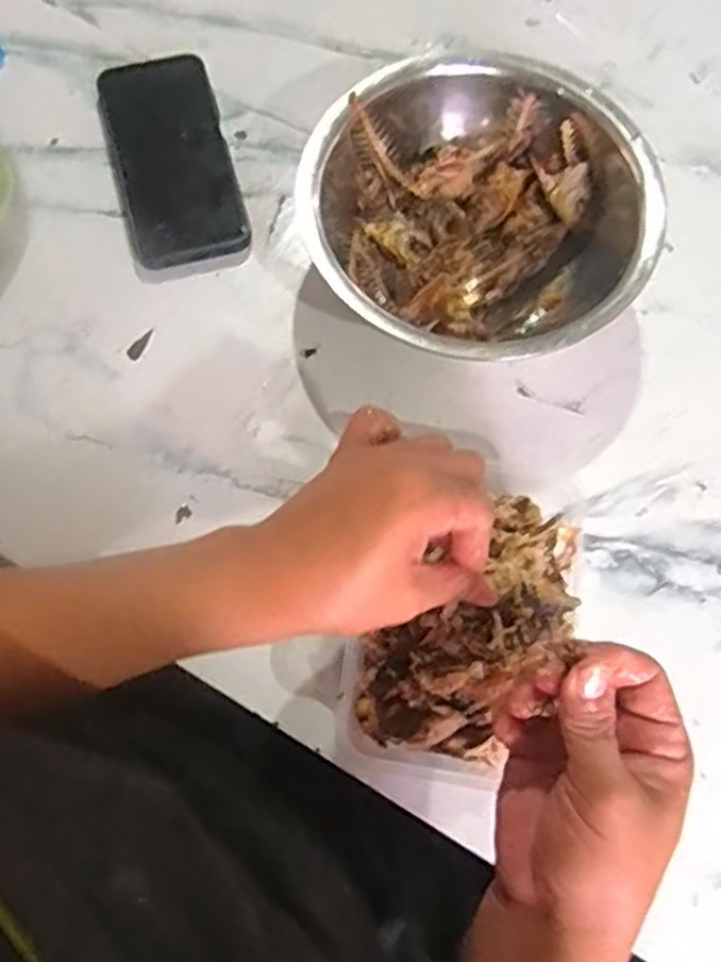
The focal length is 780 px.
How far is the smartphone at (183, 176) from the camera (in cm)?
54.3
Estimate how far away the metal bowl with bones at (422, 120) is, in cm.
49.8
